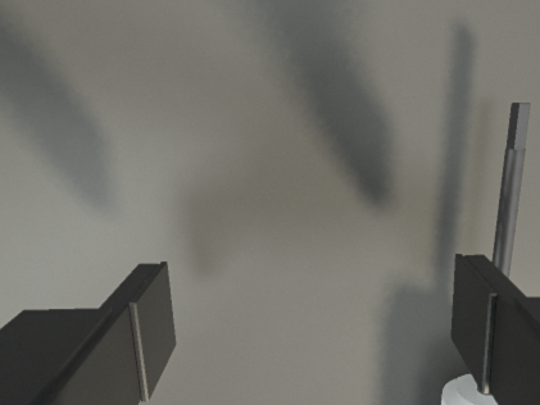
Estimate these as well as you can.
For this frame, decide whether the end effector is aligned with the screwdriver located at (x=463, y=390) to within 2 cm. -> no
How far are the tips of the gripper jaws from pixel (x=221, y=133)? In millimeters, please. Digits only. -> 46
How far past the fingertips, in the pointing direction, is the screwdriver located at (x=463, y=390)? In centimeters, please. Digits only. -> 0.7
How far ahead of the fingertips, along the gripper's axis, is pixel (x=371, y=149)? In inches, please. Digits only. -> 0.7
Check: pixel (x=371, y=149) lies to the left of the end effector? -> no
